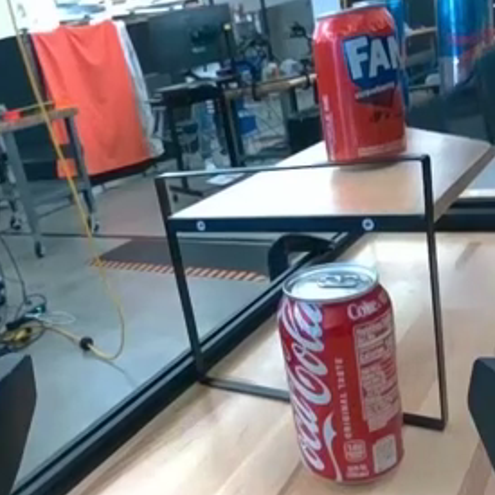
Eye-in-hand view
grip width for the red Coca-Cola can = 0.062 m.
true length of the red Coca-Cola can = 0.130 m.
